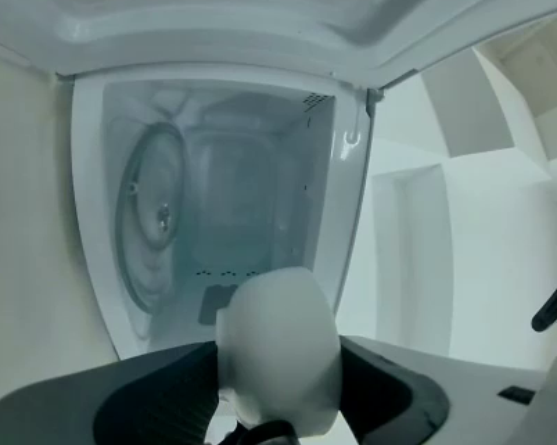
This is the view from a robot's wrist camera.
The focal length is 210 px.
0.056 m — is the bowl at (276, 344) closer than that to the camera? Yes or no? no
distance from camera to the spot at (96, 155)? 0.122 m
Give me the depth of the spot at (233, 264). 0.426 m
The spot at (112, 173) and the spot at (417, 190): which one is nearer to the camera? the spot at (112, 173)
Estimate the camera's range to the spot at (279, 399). 0.076 m
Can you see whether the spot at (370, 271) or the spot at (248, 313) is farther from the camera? the spot at (370, 271)
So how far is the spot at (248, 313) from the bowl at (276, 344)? 0.019 m
